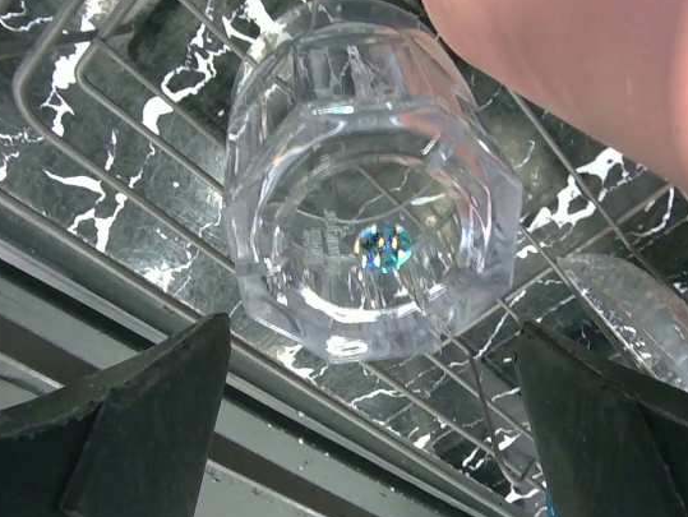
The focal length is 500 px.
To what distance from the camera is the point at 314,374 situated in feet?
0.948

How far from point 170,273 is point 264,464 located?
0.509 feet

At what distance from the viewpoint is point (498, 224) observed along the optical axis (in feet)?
0.361

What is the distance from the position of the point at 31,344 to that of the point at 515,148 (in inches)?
10.22

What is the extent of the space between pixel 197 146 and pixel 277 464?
0.716 ft

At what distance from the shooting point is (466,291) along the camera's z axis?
4.64 inches

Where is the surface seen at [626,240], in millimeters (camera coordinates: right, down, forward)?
(143, -9, 244)

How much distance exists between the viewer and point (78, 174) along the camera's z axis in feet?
0.715

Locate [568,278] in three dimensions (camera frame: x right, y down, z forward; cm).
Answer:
(11.5, 1.0, 24.9)

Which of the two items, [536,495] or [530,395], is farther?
[536,495]

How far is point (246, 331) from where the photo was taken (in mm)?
270

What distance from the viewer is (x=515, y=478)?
35.2 cm

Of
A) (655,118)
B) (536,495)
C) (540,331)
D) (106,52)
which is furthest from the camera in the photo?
(536,495)

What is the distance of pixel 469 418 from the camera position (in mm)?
315

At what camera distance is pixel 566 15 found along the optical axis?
69mm

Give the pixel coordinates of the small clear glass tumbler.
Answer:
(369, 181)

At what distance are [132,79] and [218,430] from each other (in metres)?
0.209

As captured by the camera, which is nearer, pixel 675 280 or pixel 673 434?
pixel 673 434
